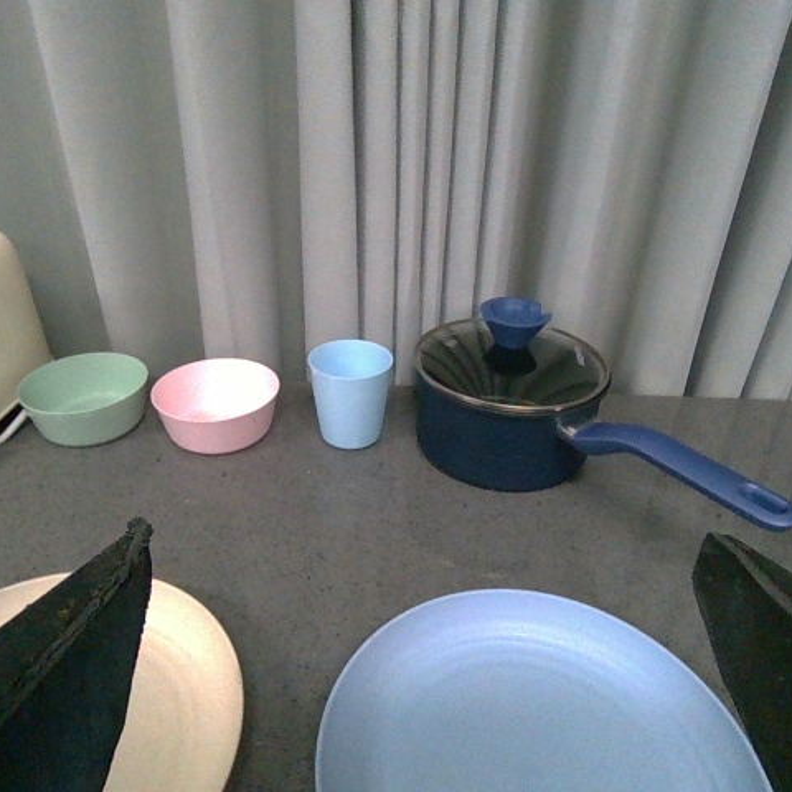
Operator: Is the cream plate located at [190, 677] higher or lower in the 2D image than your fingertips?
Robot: lower
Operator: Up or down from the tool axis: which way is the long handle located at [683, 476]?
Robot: down
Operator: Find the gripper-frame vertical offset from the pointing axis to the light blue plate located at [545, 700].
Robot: down 0.269 metres
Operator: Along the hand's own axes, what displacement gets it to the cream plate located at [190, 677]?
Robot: left 0.109 metres, down 0.257 metres and forward 0.172 metres
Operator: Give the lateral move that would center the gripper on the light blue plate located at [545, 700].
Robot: right 0.097 metres
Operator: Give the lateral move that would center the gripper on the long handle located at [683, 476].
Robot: right 0.205 metres
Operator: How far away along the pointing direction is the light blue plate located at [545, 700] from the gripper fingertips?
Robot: roughly 0.166 metres
